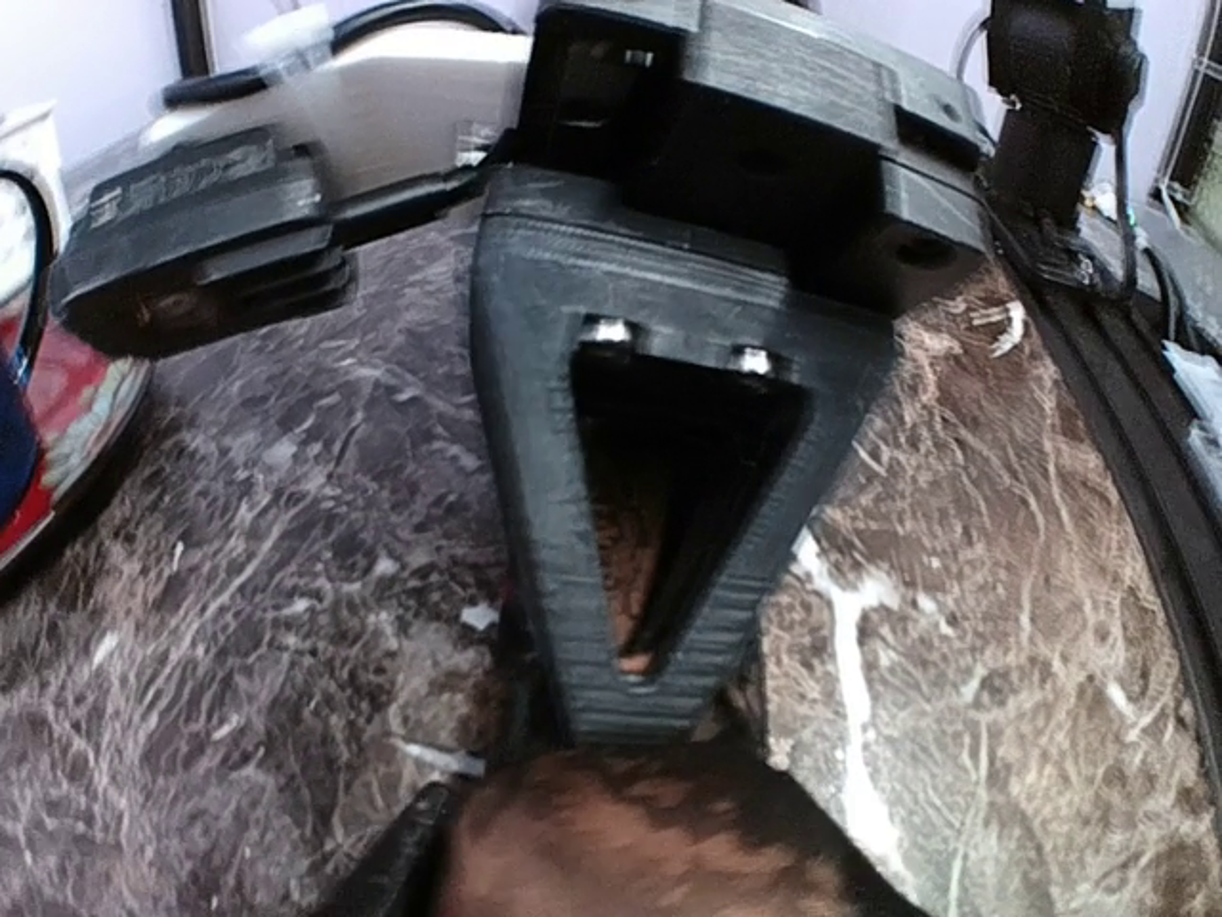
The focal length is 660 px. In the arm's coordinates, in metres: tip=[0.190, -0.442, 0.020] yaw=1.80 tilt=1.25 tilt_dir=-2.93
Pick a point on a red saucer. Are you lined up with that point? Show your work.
Red saucer: pixel (83, 392)
Spot straight below the gripper: (607, 826)
Gap right in the picture ≈ -0.170 m
Gap up in the picture ≈ 0.108 m
Picture right, in the arm's axes = (cos(yaw), sin(yaw)) = (cos(1.80), sin(1.80)) = (-0.227, 0.974)
Picture up, in the arm's axes = (-sin(yaw), cos(yaw)) = (-0.974, -0.227)
Move = gap right × picture right + gap up × picture up = -0.170 × (-0.227, 0.974) + 0.108 × (-0.974, -0.227) = (-0.067, -0.190) m
Target = tip + move = (0.190, -0.442) + (-0.067, -0.190) = (0.123, -0.632) m
Length of the move = √((-0.067)² + (-0.190)²) = 0.201 m
Lined up (within 0.02 m)? 0.201 ≥ 0.02, so no
